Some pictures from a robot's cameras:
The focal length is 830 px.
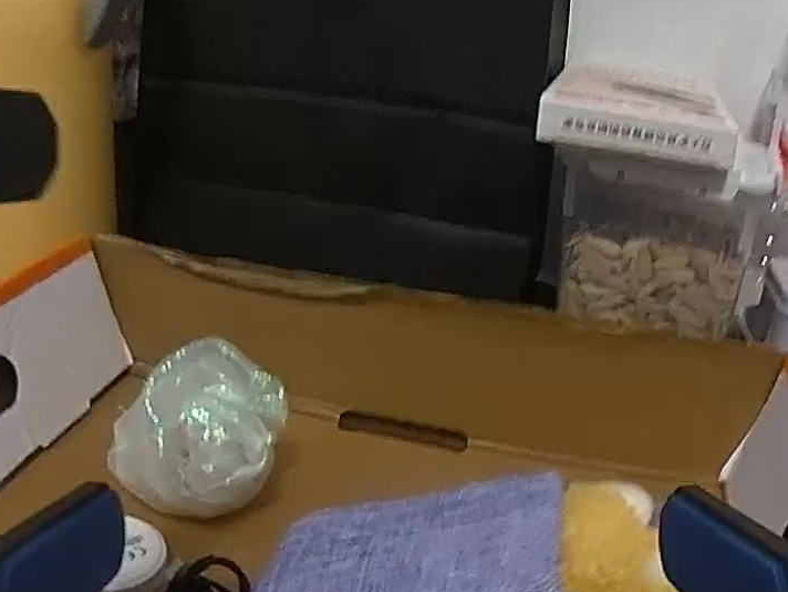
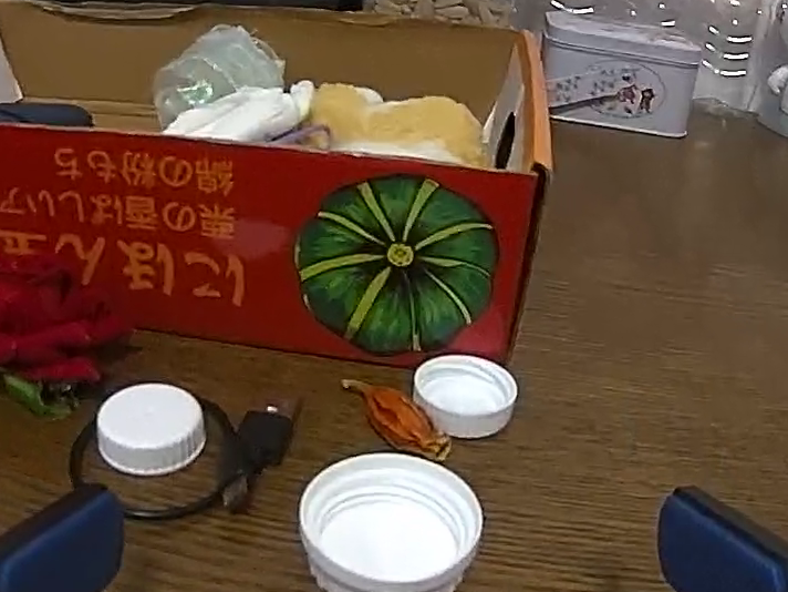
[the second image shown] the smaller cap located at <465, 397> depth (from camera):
236 millimetres
